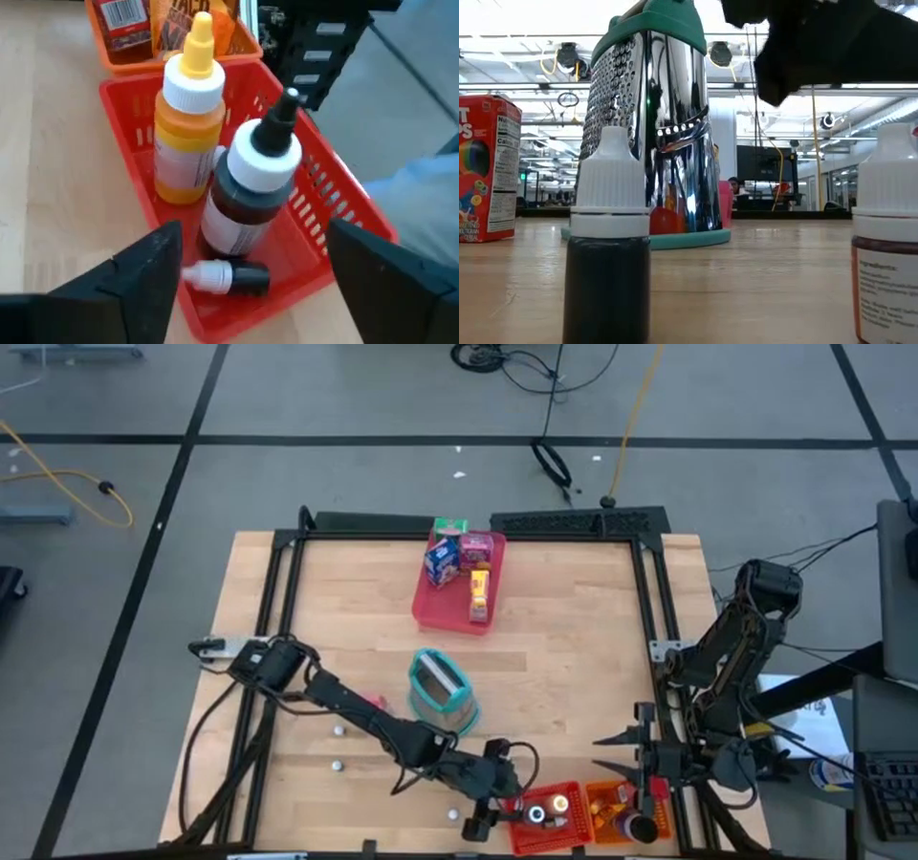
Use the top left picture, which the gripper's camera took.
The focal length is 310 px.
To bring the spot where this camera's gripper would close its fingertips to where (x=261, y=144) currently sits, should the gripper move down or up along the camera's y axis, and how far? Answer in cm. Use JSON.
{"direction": "up", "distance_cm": 3.1}

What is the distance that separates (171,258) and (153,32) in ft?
0.668

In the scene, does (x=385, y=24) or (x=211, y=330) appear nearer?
(x=211, y=330)

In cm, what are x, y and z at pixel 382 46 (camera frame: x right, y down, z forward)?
(106.0, -86.9, 214.9)

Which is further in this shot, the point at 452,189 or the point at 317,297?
the point at 452,189

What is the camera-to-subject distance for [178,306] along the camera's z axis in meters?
0.169

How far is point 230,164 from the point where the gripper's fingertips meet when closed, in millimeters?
30

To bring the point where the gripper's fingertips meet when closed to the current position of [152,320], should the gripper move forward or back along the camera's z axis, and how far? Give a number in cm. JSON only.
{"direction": "back", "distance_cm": 3.5}

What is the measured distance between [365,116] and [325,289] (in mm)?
1639

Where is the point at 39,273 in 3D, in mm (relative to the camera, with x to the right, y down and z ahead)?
(-104, 56, 165)

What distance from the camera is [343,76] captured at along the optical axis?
5.989 ft

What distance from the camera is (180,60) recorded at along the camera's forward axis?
13.2 cm

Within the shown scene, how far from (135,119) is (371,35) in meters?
2.454

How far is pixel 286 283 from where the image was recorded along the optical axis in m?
0.179

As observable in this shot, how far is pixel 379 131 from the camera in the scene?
159.7 centimetres

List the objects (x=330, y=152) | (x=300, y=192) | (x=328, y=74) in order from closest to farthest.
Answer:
(x=330, y=152)
(x=300, y=192)
(x=328, y=74)

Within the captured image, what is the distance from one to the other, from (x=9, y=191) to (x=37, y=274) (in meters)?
0.060

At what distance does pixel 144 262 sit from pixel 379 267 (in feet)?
0.187

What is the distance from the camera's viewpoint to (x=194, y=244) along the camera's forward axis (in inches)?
7.51

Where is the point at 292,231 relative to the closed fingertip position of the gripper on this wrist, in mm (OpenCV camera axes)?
(35, 20, 100)

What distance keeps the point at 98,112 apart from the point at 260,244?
0.159 metres

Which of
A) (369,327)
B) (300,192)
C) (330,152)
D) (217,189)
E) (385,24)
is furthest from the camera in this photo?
(385,24)

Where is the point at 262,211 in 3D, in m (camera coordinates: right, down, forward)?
(0.014, 0.017, 0.131)

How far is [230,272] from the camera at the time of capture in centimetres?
16.1

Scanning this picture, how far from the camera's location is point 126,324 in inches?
2.39

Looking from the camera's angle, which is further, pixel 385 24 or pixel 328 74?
pixel 385 24

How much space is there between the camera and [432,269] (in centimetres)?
6.8
